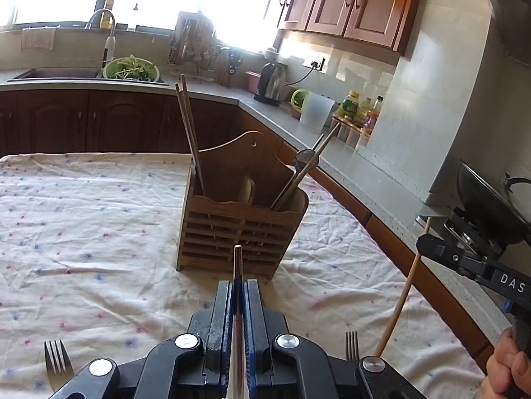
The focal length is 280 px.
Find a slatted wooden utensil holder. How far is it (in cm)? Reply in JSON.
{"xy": [216, 223], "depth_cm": 33.5}
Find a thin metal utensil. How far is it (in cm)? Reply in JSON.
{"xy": [61, 372], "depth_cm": 20.2}
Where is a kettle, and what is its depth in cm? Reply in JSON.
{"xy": [271, 82], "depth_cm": 136.9}
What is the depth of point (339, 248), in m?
0.520
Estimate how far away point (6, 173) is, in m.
0.414
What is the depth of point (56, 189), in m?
0.432
